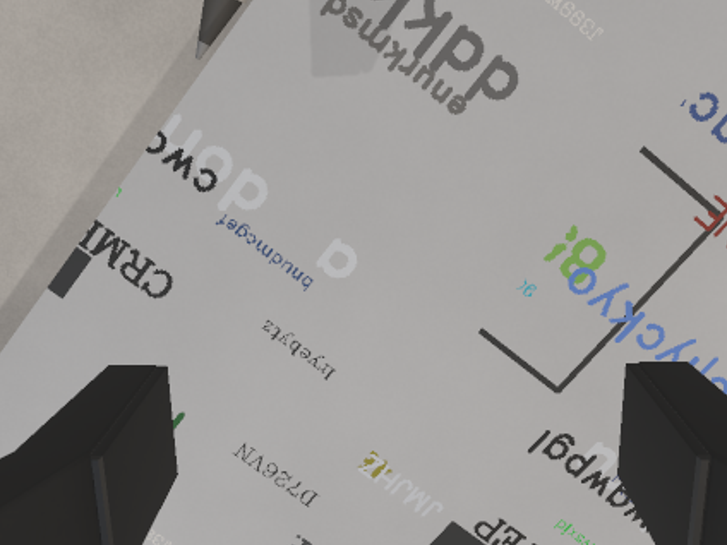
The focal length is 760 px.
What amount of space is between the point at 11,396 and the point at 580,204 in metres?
0.127

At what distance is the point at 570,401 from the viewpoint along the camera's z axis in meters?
0.162

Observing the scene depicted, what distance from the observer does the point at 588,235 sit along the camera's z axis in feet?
0.501

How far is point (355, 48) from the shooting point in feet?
0.472

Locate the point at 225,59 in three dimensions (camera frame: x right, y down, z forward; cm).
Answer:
(-2.6, -4.1, 14.5)

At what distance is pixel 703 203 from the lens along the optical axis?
0.494 ft

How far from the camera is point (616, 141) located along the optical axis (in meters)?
0.148

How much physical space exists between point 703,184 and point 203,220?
100 millimetres

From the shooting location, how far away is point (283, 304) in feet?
0.517

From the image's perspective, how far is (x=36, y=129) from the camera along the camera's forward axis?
17.1 centimetres

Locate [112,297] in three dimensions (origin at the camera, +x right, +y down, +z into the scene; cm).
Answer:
(-5.2, 0.5, 15.8)

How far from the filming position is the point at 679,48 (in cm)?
14.3
